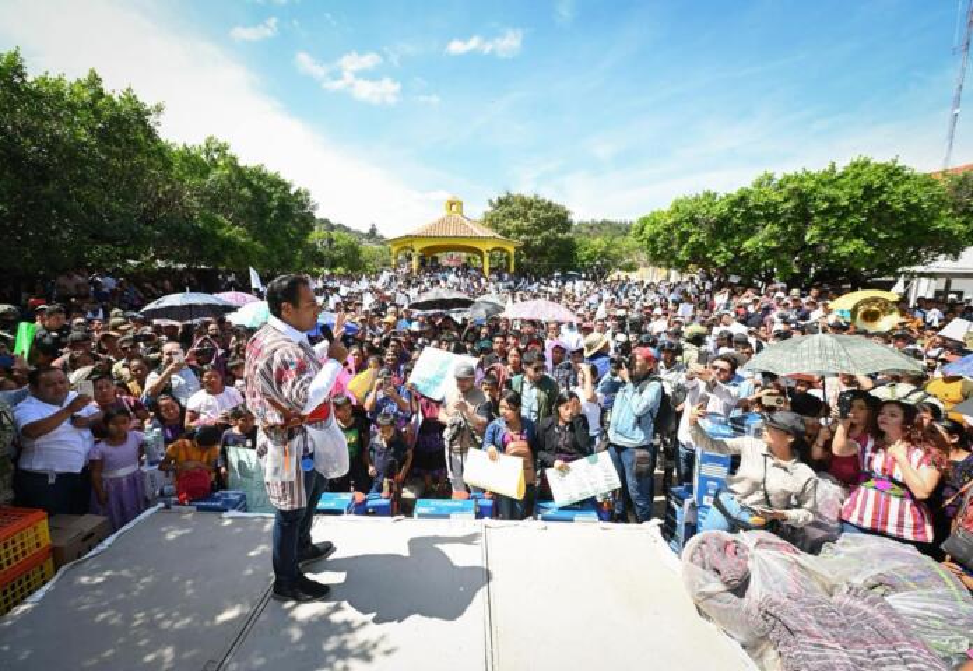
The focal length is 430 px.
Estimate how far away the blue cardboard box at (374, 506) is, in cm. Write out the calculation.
Endpoints: (353, 504), (392, 506)
Actual size ≈ 33.4 cm
Apparent size = sqrt((392 - 353)^2 + (506 - 504)^2) = 39 px
Distance from the camera = focal length * actual size / apparent size = 430 * 33.4 / 39 = 368.3 cm
